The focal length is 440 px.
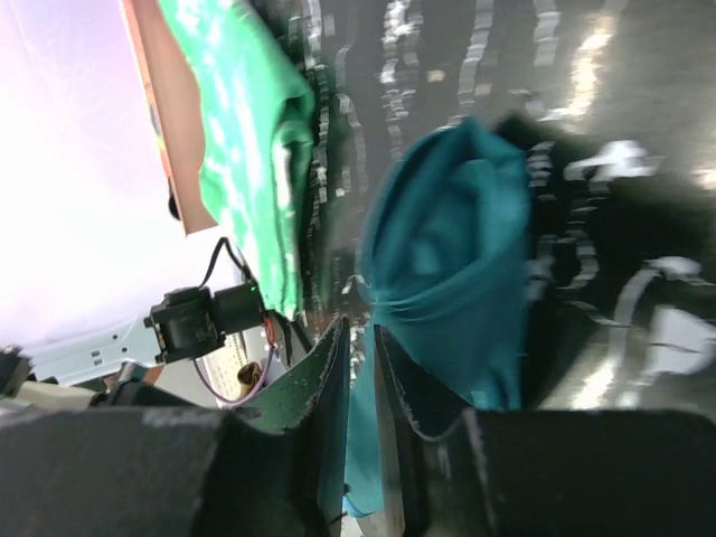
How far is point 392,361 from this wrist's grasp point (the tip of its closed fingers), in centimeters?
4.3

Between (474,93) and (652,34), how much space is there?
0.061 metres

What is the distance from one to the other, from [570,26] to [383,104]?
106 millimetres

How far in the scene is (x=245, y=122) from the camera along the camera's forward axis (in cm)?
36.7

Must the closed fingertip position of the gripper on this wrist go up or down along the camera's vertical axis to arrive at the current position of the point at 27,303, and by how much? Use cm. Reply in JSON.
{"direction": "down", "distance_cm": 3.6}

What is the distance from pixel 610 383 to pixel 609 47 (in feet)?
0.305

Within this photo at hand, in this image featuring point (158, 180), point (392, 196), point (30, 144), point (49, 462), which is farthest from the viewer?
point (158, 180)

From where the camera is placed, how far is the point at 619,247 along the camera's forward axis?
0.118m

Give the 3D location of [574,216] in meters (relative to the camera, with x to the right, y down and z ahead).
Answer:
(0.062, -0.017, 0.128)

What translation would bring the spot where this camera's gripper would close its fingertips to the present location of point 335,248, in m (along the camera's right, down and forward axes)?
(-0.018, -0.037, 0.170)

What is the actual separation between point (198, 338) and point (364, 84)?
438 mm

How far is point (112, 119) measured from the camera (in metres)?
0.670

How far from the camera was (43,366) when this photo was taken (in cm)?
46.9

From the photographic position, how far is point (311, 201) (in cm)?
34.0

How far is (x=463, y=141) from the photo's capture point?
0.468ft

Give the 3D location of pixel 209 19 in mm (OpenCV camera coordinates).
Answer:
(-127, -212, 362)

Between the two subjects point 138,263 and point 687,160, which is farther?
point 138,263

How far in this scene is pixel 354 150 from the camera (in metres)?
0.250

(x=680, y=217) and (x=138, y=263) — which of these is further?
(x=138, y=263)

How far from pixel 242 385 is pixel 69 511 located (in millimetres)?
905

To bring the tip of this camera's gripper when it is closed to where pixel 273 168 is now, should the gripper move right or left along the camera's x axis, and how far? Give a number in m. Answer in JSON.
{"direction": "left", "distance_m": 0.060}

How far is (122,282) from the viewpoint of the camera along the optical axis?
2.769ft

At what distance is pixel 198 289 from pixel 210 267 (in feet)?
0.104

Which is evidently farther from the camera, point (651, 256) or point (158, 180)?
point (158, 180)

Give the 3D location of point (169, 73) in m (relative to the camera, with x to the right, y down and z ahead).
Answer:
(-0.202, -0.209, 0.454)

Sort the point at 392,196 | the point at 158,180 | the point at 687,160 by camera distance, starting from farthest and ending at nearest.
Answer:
the point at 158,180 → the point at 392,196 → the point at 687,160

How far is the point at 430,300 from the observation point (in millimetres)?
128
